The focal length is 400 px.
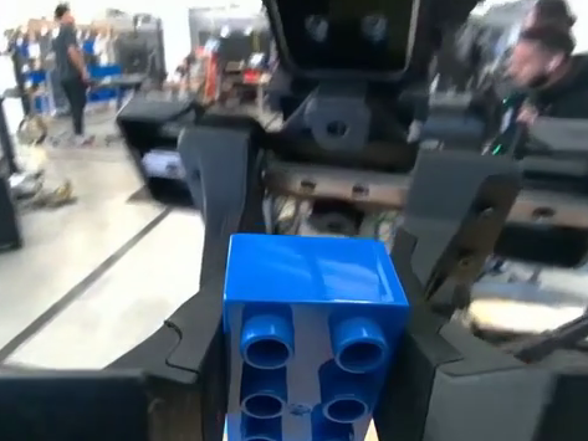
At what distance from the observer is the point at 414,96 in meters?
0.163

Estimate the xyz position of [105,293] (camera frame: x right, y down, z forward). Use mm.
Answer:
(-1157, 449, 2361)

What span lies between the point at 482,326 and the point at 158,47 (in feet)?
18.599

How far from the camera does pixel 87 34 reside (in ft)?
16.092

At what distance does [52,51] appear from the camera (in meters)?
4.450

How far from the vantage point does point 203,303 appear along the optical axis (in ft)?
0.269

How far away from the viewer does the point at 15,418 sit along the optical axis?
33 millimetres

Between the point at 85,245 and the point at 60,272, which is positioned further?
the point at 85,245

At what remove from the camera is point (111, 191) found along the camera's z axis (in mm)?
4076

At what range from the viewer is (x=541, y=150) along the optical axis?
150mm

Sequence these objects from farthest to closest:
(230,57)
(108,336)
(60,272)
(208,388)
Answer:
(230,57)
(60,272)
(108,336)
(208,388)

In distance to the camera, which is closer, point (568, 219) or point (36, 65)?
point (568, 219)

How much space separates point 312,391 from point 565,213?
0.112m

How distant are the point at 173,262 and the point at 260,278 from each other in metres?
2.807

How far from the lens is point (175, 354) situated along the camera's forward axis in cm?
6.2

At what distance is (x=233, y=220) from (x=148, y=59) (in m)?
5.958

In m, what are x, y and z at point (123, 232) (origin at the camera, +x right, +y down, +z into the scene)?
(-1.396, 0.101, 3.181)

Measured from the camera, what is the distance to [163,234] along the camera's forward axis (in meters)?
3.181

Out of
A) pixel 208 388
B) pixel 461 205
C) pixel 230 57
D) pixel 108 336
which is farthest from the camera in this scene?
pixel 230 57

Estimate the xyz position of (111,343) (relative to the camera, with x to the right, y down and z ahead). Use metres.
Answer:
(-0.922, 0.621, 1.944)

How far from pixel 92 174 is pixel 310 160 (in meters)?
5.095

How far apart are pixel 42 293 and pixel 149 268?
660 millimetres

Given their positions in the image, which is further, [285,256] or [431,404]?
[285,256]
